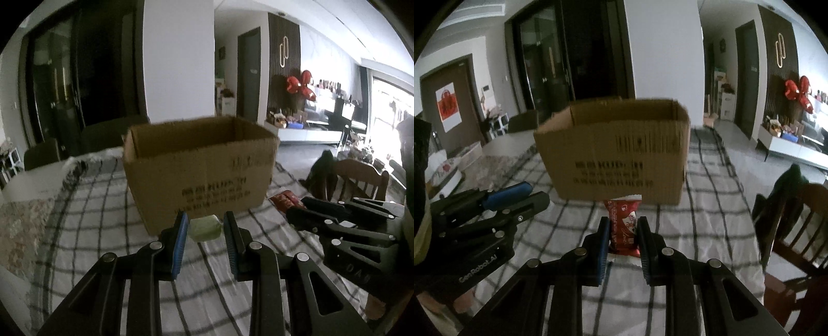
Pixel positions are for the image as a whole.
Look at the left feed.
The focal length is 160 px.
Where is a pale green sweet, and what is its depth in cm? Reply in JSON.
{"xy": [204, 227], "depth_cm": 11.9}
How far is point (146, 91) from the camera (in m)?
1.11
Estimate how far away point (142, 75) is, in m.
1.02
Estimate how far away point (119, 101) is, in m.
1.24
